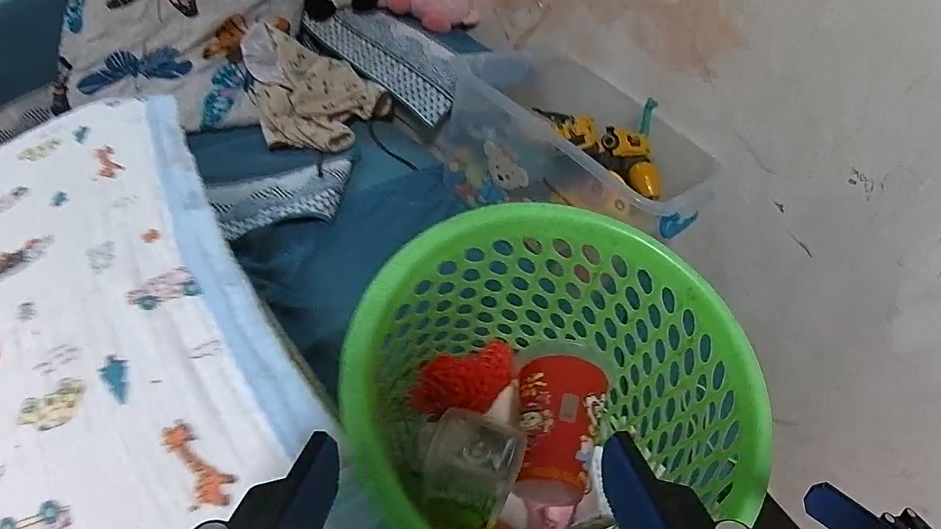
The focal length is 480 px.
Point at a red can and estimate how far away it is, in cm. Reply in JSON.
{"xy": [561, 376], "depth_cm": 36.5}
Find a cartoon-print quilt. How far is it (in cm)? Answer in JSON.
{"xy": [66, 365], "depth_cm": 20.7}
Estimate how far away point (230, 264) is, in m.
0.28
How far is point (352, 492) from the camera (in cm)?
21.9
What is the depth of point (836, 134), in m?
0.57
